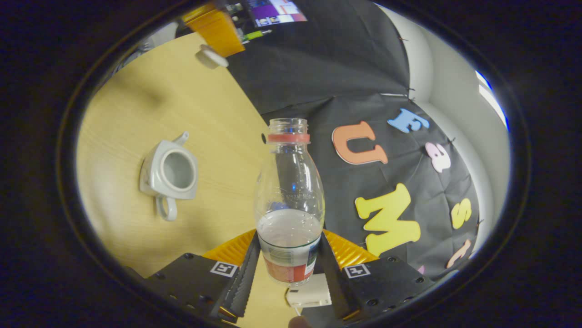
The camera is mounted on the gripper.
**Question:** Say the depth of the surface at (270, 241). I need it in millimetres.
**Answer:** 99 millimetres

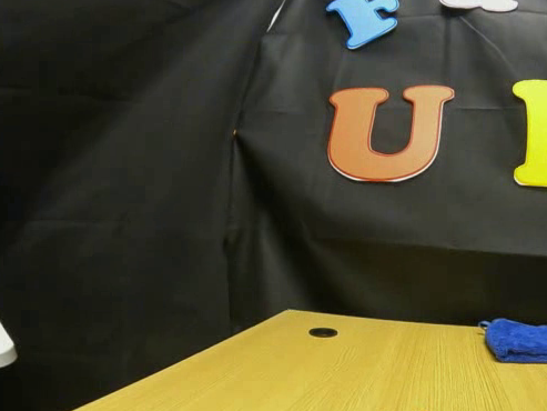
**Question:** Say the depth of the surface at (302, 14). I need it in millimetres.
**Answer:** 1014 millimetres

